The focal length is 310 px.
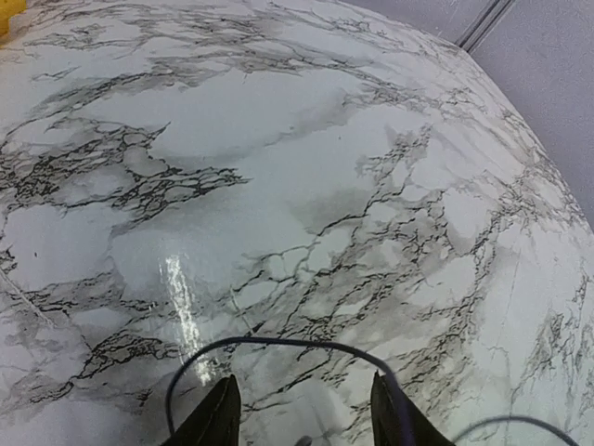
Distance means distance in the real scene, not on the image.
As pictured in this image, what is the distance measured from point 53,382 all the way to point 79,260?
5.2 cm

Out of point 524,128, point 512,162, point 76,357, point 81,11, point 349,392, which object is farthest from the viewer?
point 524,128

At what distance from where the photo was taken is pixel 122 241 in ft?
0.397

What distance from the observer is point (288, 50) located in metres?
0.242

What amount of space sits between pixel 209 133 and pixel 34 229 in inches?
4.17

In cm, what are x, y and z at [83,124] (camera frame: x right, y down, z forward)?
(-12.1, -5.8, 13.8)

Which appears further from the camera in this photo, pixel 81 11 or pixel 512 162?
pixel 512 162

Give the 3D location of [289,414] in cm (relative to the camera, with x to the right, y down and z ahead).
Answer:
(-0.6, 7.5, 11.3)

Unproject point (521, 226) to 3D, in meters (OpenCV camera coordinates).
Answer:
(0.213, -0.003, 0.255)

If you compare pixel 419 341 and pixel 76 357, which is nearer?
pixel 76 357

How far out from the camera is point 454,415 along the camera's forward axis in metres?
0.137

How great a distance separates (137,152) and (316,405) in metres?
0.148

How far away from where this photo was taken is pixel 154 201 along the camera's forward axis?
13.5 cm

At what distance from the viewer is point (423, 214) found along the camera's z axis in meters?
0.200

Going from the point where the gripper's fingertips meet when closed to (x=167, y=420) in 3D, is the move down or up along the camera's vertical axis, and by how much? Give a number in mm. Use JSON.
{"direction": "down", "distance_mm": 18}

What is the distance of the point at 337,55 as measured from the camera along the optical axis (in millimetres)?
271

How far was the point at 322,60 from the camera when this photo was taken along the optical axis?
253mm

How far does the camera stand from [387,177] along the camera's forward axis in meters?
0.203

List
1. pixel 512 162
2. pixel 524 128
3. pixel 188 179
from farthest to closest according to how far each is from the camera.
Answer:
pixel 524 128 → pixel 512 162 → pixel 188 179

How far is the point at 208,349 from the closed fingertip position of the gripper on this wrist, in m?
0.044

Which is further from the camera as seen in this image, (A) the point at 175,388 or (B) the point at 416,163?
(B) the point at 416,163

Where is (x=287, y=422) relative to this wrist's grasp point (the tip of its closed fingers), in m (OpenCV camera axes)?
(-0.007, 0.025, 0.018)

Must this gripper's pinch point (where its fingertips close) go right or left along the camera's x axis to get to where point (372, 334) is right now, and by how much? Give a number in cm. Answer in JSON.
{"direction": "right", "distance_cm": 3.3}

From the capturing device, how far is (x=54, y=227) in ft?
0.361

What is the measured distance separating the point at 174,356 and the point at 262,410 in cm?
4.1

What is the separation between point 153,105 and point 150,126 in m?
0.019

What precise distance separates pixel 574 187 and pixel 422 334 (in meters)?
0.531
